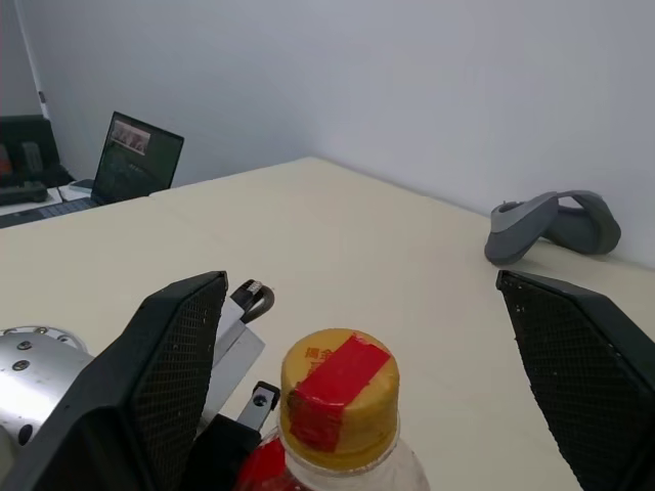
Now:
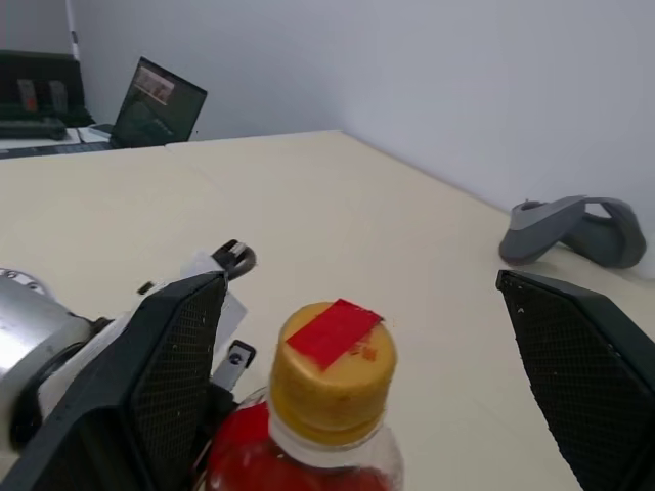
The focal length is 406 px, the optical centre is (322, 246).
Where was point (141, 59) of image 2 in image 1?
[115, 113]
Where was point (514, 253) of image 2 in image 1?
[499, 254]
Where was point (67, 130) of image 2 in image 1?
[47, 191]
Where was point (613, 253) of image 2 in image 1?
[591, 240]
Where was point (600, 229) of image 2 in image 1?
[575, 220]
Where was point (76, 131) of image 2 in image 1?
[56, 190]
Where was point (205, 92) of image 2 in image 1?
[182, 138]
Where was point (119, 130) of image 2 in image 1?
[100, 184]
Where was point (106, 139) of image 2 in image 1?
[88, 194]
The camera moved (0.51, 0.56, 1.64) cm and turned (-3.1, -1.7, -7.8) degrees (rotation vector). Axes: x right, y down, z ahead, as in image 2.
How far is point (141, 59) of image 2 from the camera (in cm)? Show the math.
Same point in image 1: (115, 113)
Lens distortion: small
With the camera's turn undone = (115, 113) rotated by (3.1, 1.7, 7.8) degrees = (147, 64)
Parallax in x = 147 - 141 = 6 px, too small to triangulate
Depth ≈ 95.1 cm
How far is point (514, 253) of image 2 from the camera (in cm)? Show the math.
Same point in image 1: (499, 254)
Lens distortion: small
With the camera's turn undone = (499, 254) rotated by (3.1, 1.7, 7.8) degrees = (512, 257)
Parallax in y = 257 - 253 = 4 px, too small to triangulate
Depth ≈ 49.2 cm
